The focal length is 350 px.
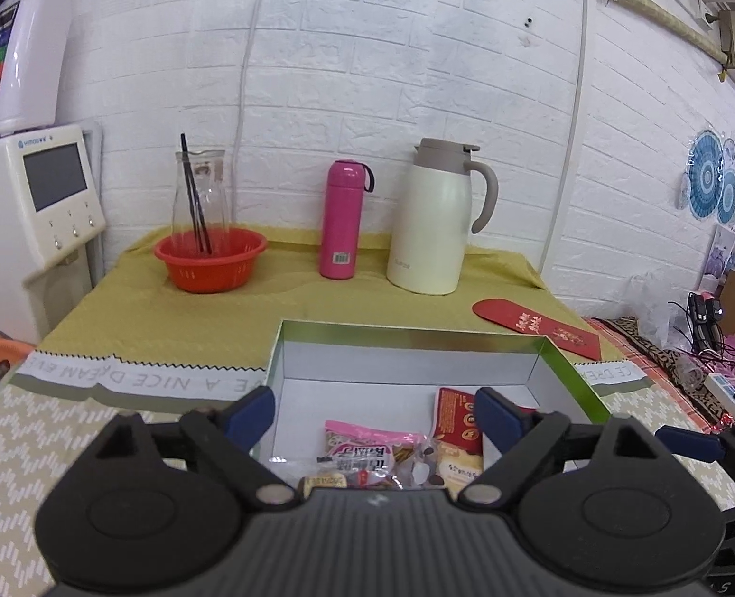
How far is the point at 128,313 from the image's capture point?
409 mm

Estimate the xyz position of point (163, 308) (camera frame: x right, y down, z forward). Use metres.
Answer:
(-0.285, 0.012, 0.436)

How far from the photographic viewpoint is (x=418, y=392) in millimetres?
352

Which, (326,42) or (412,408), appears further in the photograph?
(326,42)

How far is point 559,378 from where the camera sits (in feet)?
1.044

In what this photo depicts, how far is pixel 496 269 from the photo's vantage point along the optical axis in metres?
0.708

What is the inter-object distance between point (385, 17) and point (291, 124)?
0.878 feet

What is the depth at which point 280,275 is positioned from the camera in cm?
58.9

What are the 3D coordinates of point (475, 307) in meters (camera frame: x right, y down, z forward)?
(0.181, 0.014, 0.574)

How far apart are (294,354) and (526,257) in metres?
0.616

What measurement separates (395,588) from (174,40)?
2.434ft

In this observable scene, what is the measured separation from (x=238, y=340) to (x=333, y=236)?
25.9 centimetres

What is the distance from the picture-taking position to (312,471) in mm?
198

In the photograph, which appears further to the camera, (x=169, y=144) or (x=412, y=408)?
(x=169, y=144)

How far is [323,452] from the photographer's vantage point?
0.268 m

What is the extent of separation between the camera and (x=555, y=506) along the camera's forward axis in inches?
1.95

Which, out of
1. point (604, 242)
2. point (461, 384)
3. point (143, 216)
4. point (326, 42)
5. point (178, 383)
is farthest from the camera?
point (604, 242)

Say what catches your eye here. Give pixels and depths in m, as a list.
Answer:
- pink packet (364,440): 0.248 m
